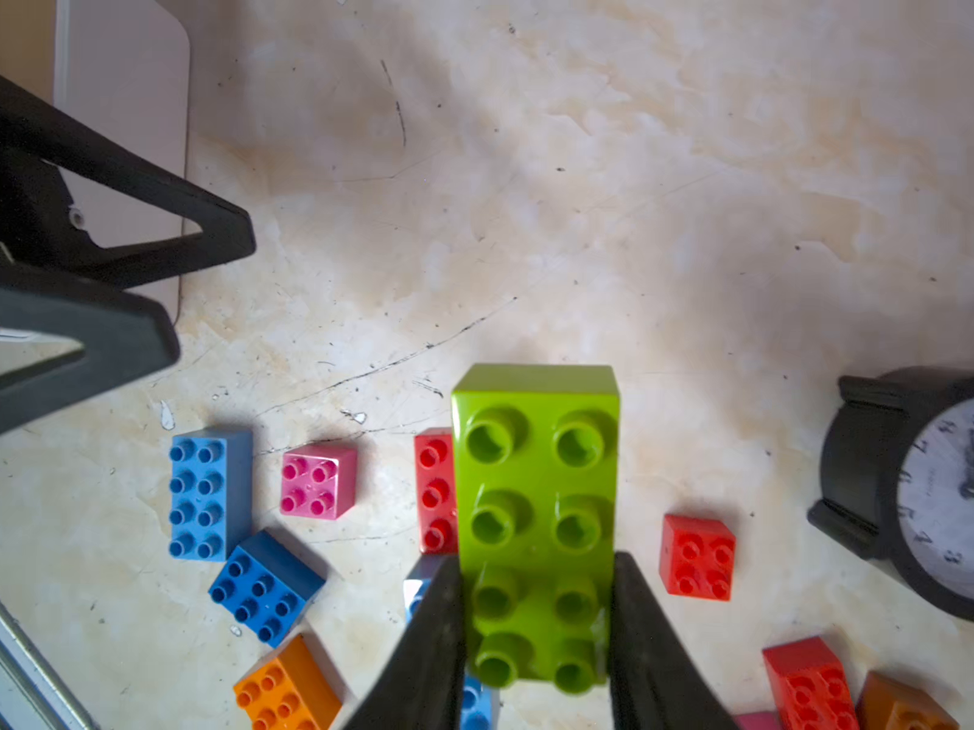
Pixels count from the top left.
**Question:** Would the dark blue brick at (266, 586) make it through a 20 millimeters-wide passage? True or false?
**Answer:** false

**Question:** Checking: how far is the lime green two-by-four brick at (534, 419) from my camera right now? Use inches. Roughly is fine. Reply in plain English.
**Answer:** Relative to the camera, the lime green two-by-four brick at (534, 419) sits at a depth of 3 inches.

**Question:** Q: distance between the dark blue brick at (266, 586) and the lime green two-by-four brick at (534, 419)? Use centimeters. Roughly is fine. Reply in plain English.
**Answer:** A string stretched from the dark blue brick at (266, 586) to the lime green two-by-four brick at (534, 419) would measure 23 centimeters.

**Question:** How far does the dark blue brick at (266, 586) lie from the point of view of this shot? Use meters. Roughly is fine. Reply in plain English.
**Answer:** The camera sees the dark blue brick at (266, 586) at a depth of 0.22 meters.

